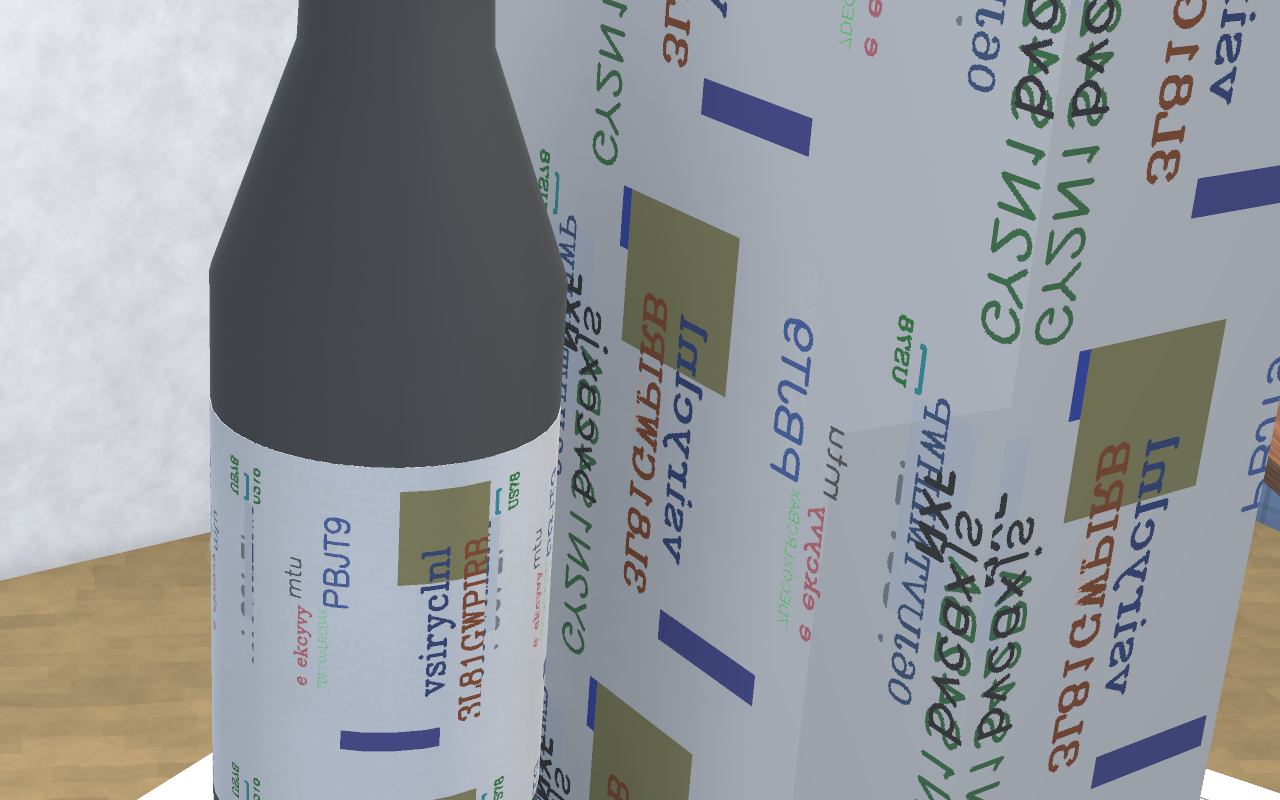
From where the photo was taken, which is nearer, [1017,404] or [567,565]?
[1017,404]

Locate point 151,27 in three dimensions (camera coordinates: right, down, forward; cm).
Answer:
(-75.7, -57.7, 323.6)

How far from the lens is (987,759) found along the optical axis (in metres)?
0.332

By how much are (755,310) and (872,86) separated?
0.160 feet

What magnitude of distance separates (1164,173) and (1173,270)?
0.056 feet

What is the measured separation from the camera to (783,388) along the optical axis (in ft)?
1.140

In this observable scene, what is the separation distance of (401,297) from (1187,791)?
0.544ft

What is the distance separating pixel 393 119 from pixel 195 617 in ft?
10.204

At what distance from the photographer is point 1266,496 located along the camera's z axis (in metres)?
3.948

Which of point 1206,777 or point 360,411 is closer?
point 360,411

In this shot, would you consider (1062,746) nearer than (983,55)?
No

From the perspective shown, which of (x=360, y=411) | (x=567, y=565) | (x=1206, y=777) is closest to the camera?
(x=360, y=411)

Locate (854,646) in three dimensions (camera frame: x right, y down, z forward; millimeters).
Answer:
(35, 41, 344)

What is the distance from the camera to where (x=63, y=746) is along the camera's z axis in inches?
116.50

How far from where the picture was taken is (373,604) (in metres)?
0.343

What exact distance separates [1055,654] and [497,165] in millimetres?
118

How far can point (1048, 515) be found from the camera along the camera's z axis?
0.319m

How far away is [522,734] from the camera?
371 mm

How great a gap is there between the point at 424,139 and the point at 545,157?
72mm

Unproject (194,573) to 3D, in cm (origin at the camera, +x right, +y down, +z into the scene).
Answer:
(-74.2, 28.9, 347.4)

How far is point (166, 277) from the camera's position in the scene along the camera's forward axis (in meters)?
3.400

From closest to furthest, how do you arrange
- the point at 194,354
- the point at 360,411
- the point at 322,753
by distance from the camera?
the point at 360,411, the point at 322,753, the point at 194,354

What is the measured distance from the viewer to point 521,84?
397 millimetres
